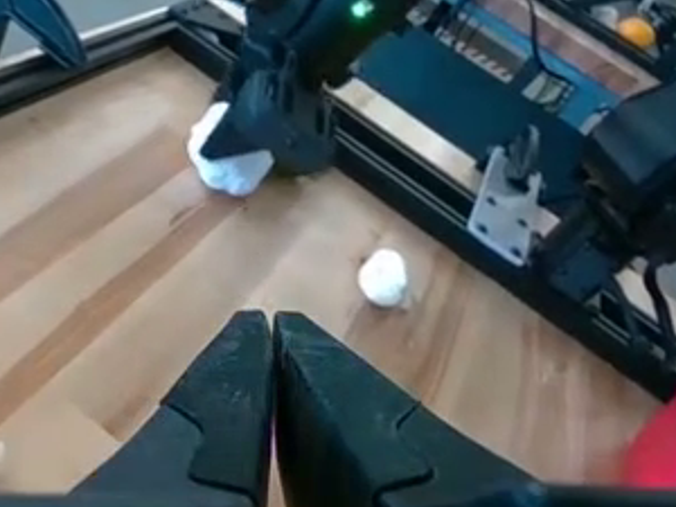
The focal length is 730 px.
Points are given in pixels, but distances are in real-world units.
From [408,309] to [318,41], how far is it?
0.650ft

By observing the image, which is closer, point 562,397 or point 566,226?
point 562,397

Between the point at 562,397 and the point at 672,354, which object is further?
the point at 672,354

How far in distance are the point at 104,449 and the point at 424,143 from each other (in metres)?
0.482

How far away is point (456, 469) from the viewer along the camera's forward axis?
0.064 m

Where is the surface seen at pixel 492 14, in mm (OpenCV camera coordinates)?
(307, -487, 1537)

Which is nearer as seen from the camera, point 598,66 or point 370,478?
point 370,478

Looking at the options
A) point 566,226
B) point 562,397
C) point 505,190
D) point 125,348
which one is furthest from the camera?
point 505,190

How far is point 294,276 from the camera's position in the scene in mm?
461

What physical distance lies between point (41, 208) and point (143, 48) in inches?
8.59

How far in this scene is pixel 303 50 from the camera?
389 mm

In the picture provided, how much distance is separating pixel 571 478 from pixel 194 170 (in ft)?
0.982

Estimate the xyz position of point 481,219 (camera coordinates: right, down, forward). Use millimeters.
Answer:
(110, -27, 606)

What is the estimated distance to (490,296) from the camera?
1.878 feet

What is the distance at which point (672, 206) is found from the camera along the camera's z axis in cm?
52.1

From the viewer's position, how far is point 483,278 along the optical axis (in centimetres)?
58.6

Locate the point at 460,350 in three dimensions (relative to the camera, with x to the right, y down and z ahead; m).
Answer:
(0.077, 0.063, 0.502)

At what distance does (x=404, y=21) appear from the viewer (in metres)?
0.385

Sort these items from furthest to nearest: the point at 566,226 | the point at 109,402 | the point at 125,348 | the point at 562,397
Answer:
the point at 566,226
the point at 562,397
the point at 125,348
the point at 109,402

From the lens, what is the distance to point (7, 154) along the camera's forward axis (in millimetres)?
393

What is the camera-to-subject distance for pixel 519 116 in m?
1.497

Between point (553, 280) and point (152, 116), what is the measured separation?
0.324m

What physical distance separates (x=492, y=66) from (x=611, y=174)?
1098mm
